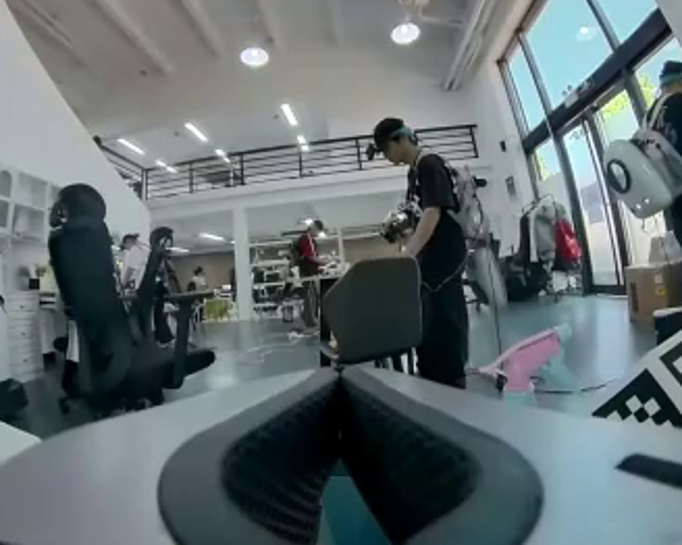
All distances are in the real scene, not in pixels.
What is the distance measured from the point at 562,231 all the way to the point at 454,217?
11.337 feet

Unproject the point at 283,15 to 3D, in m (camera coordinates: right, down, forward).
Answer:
(-1.176, -5.189, 4.978)

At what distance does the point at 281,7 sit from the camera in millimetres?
4755

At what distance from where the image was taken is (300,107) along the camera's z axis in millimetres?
6234

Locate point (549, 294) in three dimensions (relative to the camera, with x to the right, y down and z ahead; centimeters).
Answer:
(317.5, 42.4, 432.4)

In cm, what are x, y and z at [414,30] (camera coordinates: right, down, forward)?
(138.2, -433.0, 452.0)

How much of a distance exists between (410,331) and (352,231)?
562.7 cm

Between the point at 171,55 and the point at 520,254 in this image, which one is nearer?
the point at 520,254

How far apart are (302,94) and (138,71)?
13.944 feet

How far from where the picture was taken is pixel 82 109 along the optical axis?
6.062 m

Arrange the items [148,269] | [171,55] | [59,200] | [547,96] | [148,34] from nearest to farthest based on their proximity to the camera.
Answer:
[59,200]
[148,269]
[547,96]
[148,34]
[171,55]

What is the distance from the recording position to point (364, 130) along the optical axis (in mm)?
6141

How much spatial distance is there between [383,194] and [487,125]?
2.615 m

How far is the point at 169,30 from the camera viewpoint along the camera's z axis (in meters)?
4.912

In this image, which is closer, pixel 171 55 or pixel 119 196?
pixel 119 196

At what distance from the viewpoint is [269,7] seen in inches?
182.25

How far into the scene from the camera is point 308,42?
5.819 m

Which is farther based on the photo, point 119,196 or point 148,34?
point 148,34

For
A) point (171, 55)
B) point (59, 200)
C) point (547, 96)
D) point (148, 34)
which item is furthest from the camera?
point (171, 55)

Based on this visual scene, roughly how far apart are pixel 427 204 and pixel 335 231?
17.793 feet

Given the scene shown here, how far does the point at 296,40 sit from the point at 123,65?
4233mm

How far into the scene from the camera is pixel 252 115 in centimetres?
628.0

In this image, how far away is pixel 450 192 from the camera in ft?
4.740
